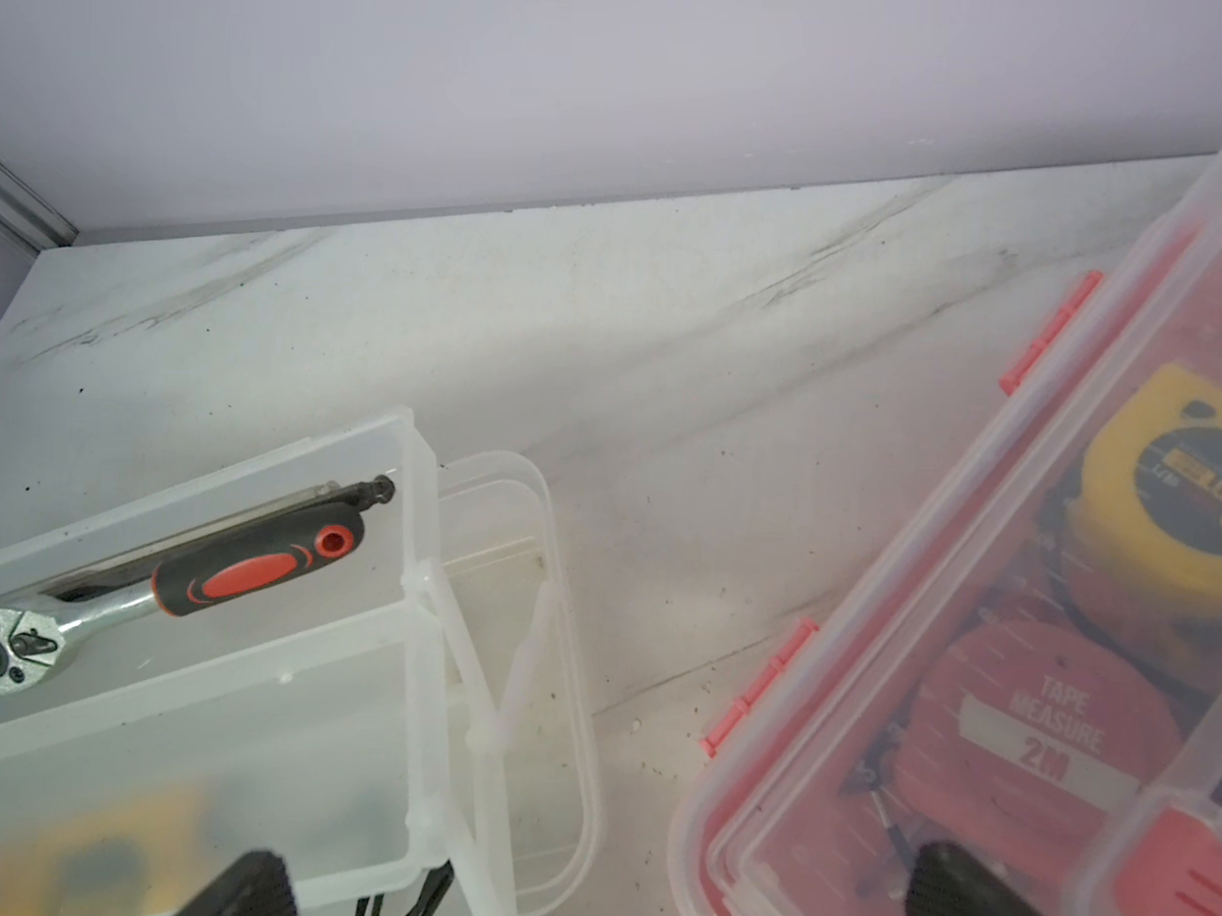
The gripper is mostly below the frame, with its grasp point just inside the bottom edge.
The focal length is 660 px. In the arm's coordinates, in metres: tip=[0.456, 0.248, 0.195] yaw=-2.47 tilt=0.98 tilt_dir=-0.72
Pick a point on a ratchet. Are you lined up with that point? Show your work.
Ratchet: at (148, 592)
Spot straight below the gripper: (724, 894)
Offset right in the picture ~ -0.190 m
Offset up in the picture ~ 0.089 m
Picture right, in the arm's axes = (cos(yaw), sin(yaw)) = (cos(-2.47), sin(-2.47)) = (-0.783, -0.622)
Picture up, in the arm's axes = (-sin(yaw), cos(yaw)) = (0.622, -0.783)
Move = offset right * picture right + offset up * picture up = -0.190 * (-0.783, -0.622) + 0.089 * (0.622, -0.783) = (0.204, 0.048) m
Goal = tip + move = (0.456, 0.248) + (0.204, 0.048) = (0.660, 0.296) m
Length of the move = sqrt(0.204**2 + 0.048**2) = 0.210 m
Lined up (within 0.02 m)? 0.210 >= 0.02, so no
